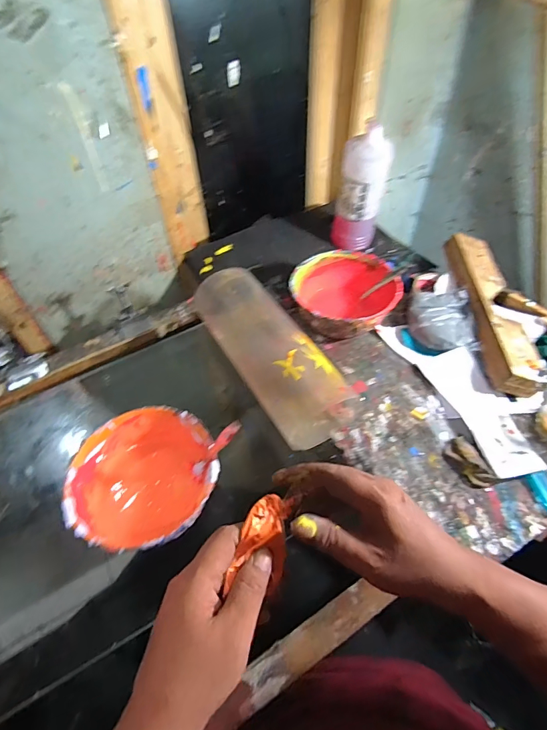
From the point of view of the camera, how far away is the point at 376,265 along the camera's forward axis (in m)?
0.712

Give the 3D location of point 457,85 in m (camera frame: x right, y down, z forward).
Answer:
(0.400, -0.608, 0.894)

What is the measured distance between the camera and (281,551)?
1.102ft

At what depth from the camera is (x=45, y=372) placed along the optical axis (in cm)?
68.4

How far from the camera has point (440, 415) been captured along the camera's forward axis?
1.933 feet

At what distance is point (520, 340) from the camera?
61.0 centimetres

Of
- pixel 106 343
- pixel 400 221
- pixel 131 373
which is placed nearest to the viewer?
pixel 106 343

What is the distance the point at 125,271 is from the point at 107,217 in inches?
4.43

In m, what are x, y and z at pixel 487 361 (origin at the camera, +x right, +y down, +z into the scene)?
(0.320, -0.004, 0.606)

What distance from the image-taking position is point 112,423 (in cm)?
51.1

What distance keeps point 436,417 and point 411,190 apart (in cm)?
71.9

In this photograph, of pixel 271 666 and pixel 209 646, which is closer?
pixel 209 646

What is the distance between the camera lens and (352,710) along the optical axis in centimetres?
37.1

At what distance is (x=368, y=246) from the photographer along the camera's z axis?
0.846m

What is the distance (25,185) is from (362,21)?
654 mm

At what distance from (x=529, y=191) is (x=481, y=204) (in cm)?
15.0

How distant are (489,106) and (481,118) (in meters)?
0.025

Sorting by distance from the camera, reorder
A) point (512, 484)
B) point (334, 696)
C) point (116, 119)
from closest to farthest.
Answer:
1. point (334, 696)
2. point (512, 484)
3. point (116, 119)

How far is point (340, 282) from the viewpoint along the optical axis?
74.4cm

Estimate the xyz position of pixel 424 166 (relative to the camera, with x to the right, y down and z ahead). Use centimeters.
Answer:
(37.9, -49.8, 102.5)

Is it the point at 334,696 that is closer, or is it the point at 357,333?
the point at 334,696

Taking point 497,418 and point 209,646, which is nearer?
point 209,646

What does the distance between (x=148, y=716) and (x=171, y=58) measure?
2.765ft
